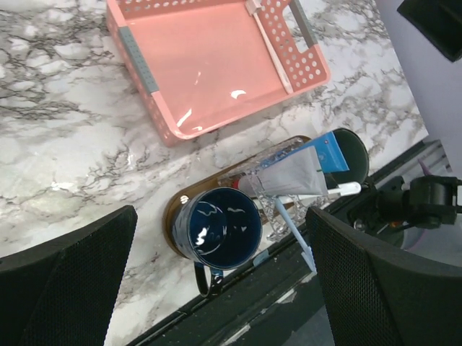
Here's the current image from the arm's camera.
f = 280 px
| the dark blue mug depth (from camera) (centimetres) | 37.7 |
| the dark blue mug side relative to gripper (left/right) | left |
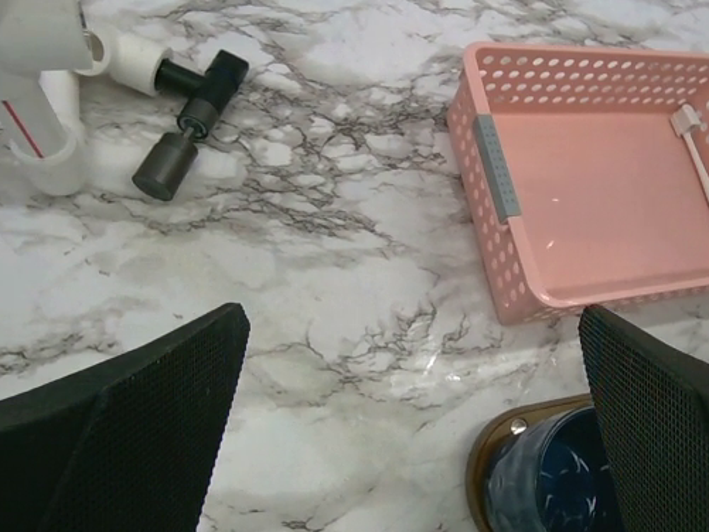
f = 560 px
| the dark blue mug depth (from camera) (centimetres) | 35.4 |
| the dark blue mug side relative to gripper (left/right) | right |
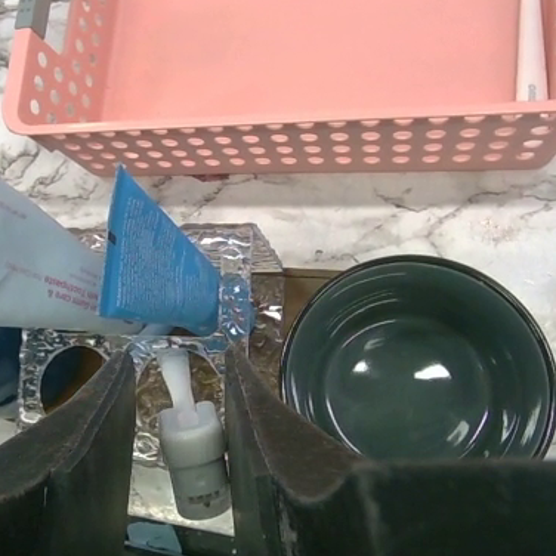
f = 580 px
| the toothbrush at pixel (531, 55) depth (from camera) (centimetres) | 30.9 |
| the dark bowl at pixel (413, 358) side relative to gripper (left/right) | right |
